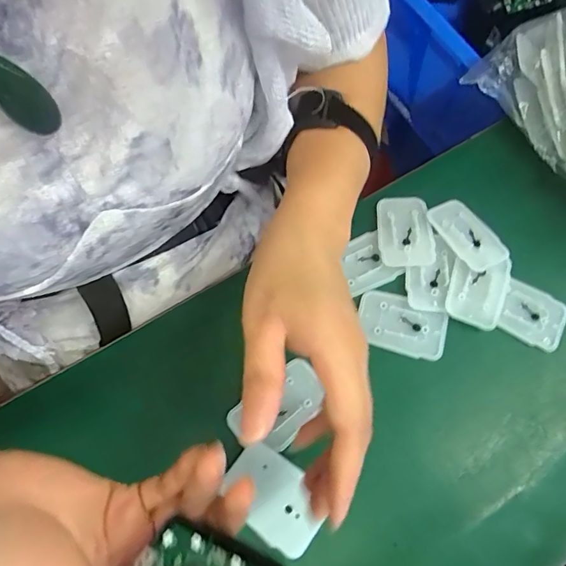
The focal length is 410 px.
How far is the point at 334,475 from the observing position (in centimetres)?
19.1

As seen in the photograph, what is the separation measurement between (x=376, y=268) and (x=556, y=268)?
20.2 centimetres

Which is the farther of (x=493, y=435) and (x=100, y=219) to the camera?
(x=493, y=435)

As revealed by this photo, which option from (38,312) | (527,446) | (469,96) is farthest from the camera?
(469,96)

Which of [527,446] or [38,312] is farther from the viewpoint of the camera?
[38,312]

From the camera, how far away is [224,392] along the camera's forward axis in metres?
0.31

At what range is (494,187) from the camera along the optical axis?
16.38 inches

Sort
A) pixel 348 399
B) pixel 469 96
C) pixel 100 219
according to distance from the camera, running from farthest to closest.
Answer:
pixel 469 96 → pixel 100 219 → pixel 348 399

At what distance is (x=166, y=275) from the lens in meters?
0.32

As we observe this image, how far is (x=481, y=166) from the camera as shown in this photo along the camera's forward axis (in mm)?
417

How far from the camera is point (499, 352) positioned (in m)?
0.30

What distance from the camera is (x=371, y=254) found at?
33.1 centimetres

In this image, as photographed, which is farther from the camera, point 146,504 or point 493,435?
point 493,435

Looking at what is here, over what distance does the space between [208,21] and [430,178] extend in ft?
1.20

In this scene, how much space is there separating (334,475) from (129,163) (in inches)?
6.76

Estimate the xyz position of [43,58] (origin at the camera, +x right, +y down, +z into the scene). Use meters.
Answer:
(-0.087, -0.083, 0.163)

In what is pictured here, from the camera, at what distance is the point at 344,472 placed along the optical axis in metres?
0.19

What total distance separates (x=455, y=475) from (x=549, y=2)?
0.56 m

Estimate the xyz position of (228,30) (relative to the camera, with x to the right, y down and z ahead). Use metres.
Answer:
(-0.025, -0.123, 0.204)

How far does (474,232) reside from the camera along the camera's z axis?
1.061 feet

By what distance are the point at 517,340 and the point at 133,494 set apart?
275mm

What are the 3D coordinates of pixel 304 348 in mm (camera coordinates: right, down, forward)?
(12, 32, 198)

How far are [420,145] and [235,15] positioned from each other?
14.87 inches
